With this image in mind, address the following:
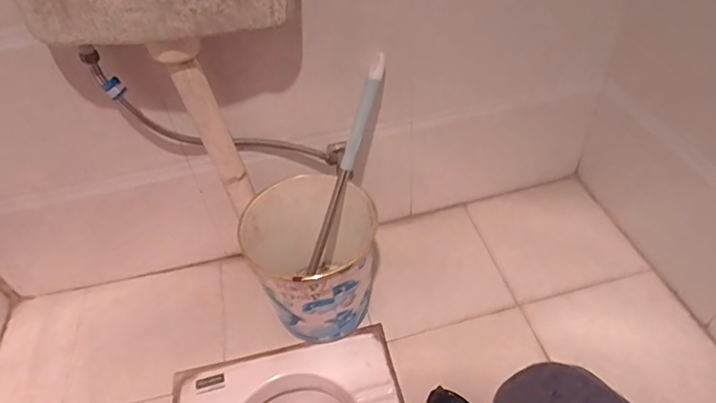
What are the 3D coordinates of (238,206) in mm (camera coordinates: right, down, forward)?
(-254, 10, 1027)

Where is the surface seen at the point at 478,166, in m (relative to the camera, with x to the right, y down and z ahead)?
(0.305, -0.089, 1.224)

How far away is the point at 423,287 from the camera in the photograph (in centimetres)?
108.5

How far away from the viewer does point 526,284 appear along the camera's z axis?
1108mm

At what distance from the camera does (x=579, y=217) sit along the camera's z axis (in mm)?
1229

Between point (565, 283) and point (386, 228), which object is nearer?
point (565, 283)

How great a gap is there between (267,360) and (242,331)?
0.09 metres

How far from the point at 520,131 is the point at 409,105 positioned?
33.7 cm

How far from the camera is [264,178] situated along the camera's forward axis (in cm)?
103.7

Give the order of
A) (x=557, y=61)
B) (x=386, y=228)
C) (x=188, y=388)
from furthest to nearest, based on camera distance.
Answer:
(x=386, y=228), (x=557, y=61), (x=188, y=388)

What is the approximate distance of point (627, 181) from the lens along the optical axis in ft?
3.69

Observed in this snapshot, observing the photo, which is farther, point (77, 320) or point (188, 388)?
point (77, 320)

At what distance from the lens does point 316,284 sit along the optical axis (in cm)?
83.4

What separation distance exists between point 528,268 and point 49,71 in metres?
1.04

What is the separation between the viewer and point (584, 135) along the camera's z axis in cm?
119.7

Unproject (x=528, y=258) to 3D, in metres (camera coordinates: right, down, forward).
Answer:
(0.406, 0.135, 1.150)

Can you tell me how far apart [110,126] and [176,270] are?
404 millimetres

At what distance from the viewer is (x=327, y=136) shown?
102.5 centimetres

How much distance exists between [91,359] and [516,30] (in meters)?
1.14

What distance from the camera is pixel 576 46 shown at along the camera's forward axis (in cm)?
102.8

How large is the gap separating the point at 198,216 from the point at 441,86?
2.000 ft

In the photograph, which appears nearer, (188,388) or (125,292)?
(188,388)

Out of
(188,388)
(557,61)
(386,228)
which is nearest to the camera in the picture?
(188,388)
